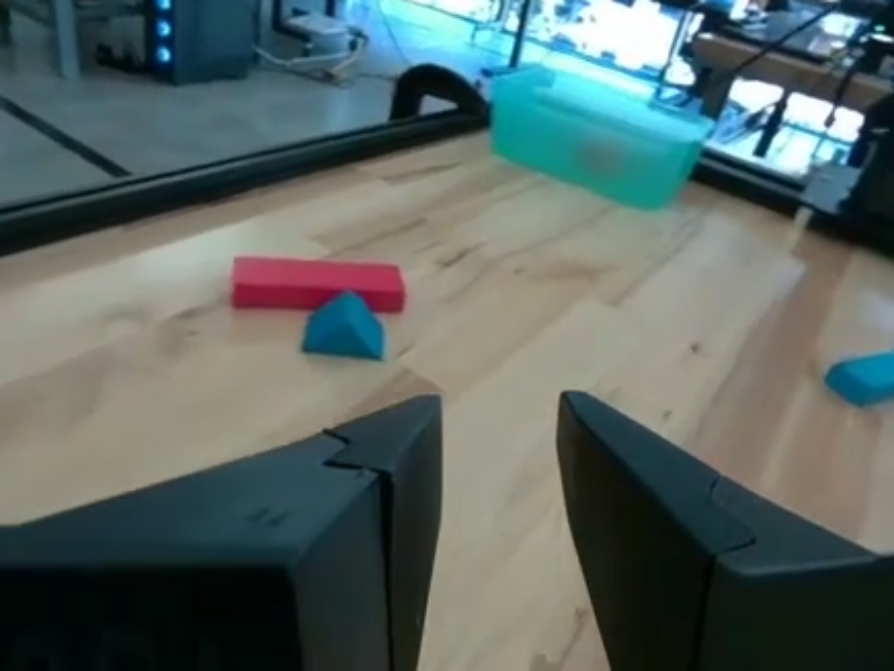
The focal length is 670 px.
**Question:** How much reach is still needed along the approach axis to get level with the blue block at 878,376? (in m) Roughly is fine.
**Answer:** Only counting the approach direction, the blue block at 878,376 is forward of the fingertip plane by 0.25 metres.

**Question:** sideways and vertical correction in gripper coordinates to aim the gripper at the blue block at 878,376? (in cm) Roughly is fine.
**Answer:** The alignment correction needed for the blue block at 878,376 in gripper coordinates is 24 centimetres to the right and 11 centimetres down.

